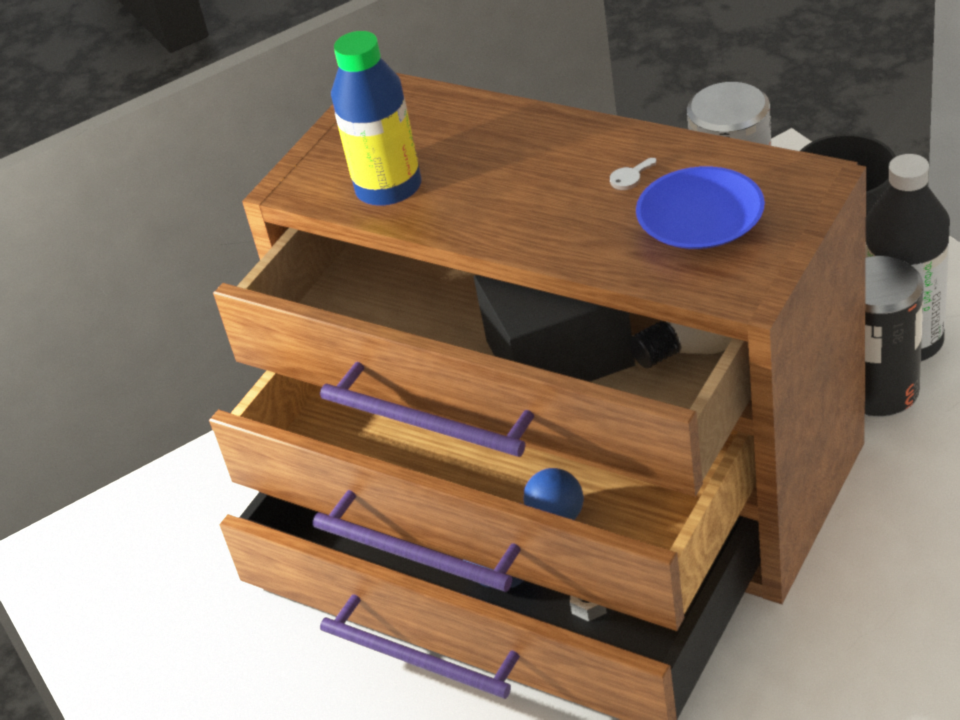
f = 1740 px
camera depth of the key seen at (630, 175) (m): 1.23
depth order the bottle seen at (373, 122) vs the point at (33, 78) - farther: point at (33, 78)
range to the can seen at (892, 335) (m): 1.34
